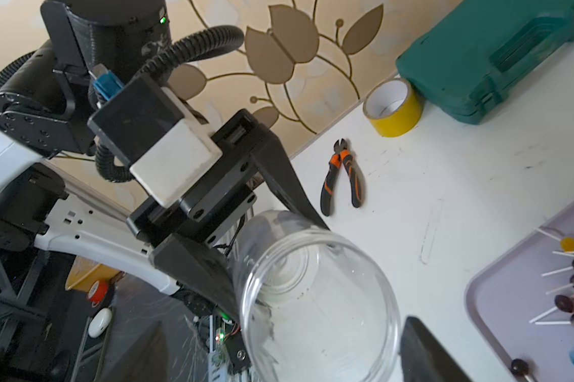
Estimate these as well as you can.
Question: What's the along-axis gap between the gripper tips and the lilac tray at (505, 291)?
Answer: 20.1 cm

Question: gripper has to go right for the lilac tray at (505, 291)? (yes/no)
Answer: yes

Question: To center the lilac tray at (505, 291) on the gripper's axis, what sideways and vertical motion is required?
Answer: right 24.4 cm, down 20.4 cm

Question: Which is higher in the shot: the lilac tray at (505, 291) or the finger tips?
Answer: the lilac tray at (505, 291)

